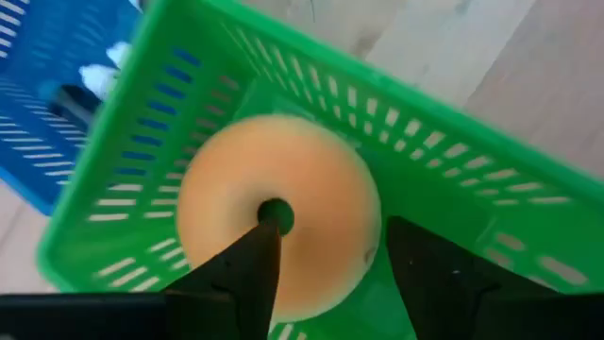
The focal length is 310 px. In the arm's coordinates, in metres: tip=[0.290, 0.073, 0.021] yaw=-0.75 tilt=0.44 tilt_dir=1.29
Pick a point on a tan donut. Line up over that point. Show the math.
Tan donut: pixel (302, 171)
Where the gripper would land: (332, 226)
Gap right in the image ≈ -0.009 m
Gap up in the image ≈ 0.020 m
Image right, in the arm's axes = (cos(yaw), sin(yaw)) = (cos(-0.75), sin(-0.75)) = (0.732, -0.682)
Image up, in the arm's axes = (-sin(yaw), cos(yaw)) = (0.682, 0.732)
Move = gap right * image right + gap up * image up = -0.009 * (0.732, -0.682) + 0.020 * (0.682, 0.732) = (0.007, 0.021) m
Target = tip + move = (0.290, 0.073) + (0.007, 0.021) = (0.297, 0.094) m
Distance to move = sqrt(0.007^2 + 0.021^2) = 0.022 m
Lined up to begin with (within 0.02 m)? 0.022 >= 0.02, so no
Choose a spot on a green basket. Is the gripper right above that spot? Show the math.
Green basket: pixel (453, 161)
Where the gripper would land: (332, 226)
Gap right in the image ≈ 0.041 m
Gap up in the image ≈ 0.023 m
Image right, in the arm's axes = (cos(yaw), sin(yaw)) = (cos(-0.75), sin(-0.75)) = (0.732, -0.682)
Image up, in the arm's axes = (-sin(yaw), cos(yaw)) = (0.682, 0.732)
Move = gap right * image right + gap up * image up = 0.041 * (0.732, -0.682) + 0.023 * (0.682, 0.732) = (0.046, -0.011) m
Target = tip + move = (0.290, 0.073) + (0.046, -0.011) = (0.336, 0.062) m
Distance to move = sqrt(0.046^2 + (-0.011)^2) = 0.047 m
Lined up (within 0.02 m)? 0.047 >= 0.02, so no
